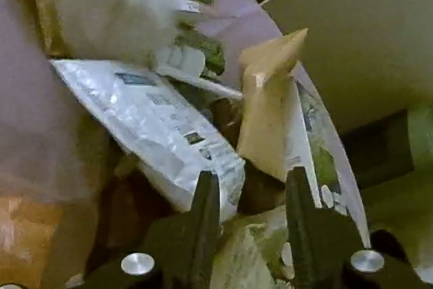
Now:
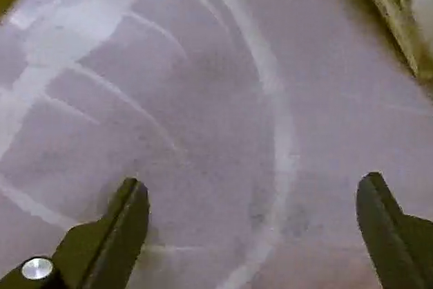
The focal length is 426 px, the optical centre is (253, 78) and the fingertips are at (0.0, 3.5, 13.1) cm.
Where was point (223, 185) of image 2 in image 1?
out of view
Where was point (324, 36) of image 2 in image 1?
out of view
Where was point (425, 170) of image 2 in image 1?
[25, 117]
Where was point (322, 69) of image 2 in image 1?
out of view
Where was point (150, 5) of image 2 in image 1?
out of view
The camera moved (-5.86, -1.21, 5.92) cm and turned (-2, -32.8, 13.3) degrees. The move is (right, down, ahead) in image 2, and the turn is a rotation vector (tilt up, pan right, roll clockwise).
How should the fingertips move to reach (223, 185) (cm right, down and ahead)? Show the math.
In image 1: out of view, so can't triangulate
Estimated depth ≈ 13.7 cm
Right of the camera = (x - centre x) × depth / focal length = (223 - 253) × 13.7 / 426 = -1.0 cm
Down from the camera = (y - centre y) × depth / focal length = (185 - 78) × 13.7 / 426 = 3.4 cm
Offset = (right, down, depth) - fingertips = (-1.0, 3.4, 13.7) - (0.0, 3.5, 13.1) = (-1.0, -0.1, 0.6) cm
Is that point where the fingertips would close? maybe
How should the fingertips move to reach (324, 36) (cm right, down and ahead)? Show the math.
In image 1: out of view, so can't triangulate
Estimated depth ≈ 18.2 cm
Right of the camera = (x - centre x) × depth / focal length = (324 - 253) × 18.2 / 426 = 3.0 cm
Down from the camera = (y - centre y) × depth / focal length = (36 - 78) × 18.2 / 426 = -1.8 cm
Offset = (right, down, depth) - fingertips = (3.0, -1.8, 18.2) - (0.0, 3.5, 13.1) = (3.0, -5.3, 5.1) cm
Is that point where the fingertips would close? no
